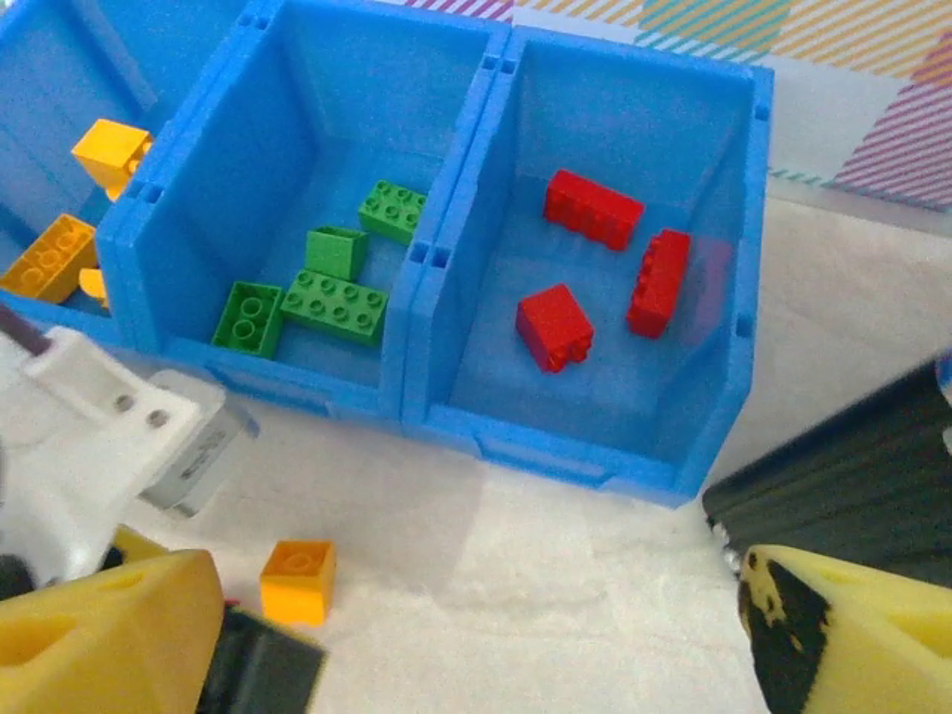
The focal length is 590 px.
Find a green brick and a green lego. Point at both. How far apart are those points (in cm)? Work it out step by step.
Green brick: at (335, 305), depth: about 36.9 cm
Green lego: at (391, 208), depth: about 39.8 cm
Difference in the image plane: about 7.6 cm
Depth difference = 39.8 - 36.9 = 2.9 cm
Straight-line distance = sqrt(difference in the image plane^2 + depth difference^2) = sqrt(7.6^2 + 2.9^2) = 8.1 cm
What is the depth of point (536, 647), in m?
0.307
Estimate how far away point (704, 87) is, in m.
0.332
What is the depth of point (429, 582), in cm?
32.2
